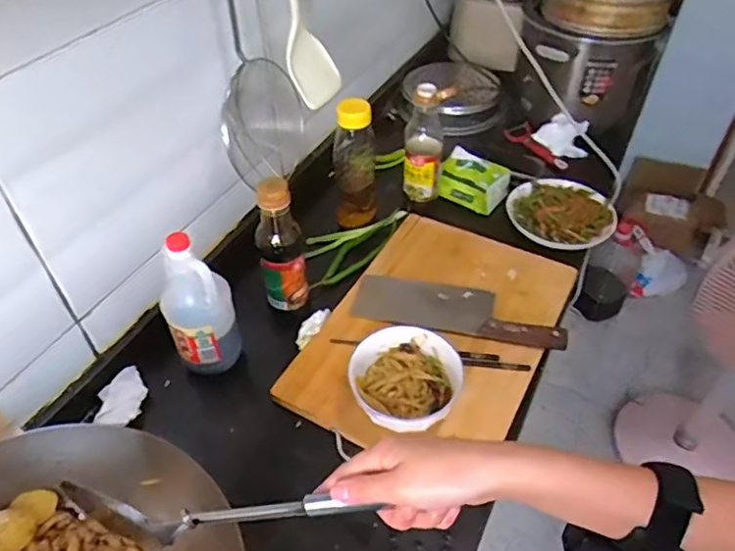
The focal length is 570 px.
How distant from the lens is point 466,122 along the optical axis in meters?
1.177

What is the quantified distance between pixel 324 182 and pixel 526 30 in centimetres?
48.6

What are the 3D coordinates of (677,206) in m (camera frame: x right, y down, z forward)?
(0.937, -0.209, 1.737)

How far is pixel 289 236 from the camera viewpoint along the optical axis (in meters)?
0.753

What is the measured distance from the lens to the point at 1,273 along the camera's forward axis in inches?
23.35

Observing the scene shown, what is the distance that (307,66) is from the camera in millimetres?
800

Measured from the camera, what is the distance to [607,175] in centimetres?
109.3

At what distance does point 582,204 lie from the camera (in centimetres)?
97.4

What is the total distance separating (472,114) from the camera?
1.159 m

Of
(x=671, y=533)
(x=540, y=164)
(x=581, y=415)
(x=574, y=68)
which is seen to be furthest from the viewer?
(x=581, y=415)

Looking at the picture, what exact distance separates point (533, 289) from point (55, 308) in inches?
26.32

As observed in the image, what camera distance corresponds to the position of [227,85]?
2.635 feet

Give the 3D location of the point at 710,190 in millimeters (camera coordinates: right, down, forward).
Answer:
(1195, -295, 2002)

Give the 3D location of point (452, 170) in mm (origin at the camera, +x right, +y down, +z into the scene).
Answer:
(153, -189, 1029)

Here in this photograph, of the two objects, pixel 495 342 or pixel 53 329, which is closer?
pixel 53 329

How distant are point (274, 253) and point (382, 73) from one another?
669 mm

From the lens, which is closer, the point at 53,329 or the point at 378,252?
the point at 53,329

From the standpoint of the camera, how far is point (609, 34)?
0.928 metres

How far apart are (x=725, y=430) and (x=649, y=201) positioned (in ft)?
2.284

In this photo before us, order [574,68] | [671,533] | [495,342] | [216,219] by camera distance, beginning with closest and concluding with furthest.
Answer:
[671,533] < [495,342] < [216,219] < [574,68]

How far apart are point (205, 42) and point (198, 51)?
0.62 inches

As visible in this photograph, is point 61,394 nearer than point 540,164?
Yes

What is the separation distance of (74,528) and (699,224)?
1.825 meters
